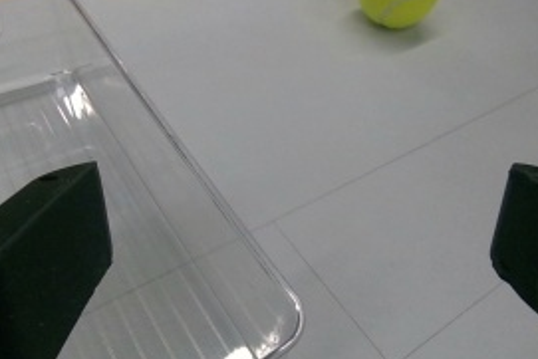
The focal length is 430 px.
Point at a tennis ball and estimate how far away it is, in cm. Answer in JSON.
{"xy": [398, 8], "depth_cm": 32.6}
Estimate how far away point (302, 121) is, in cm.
27.9
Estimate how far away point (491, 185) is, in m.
0.259
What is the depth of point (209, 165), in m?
0.249
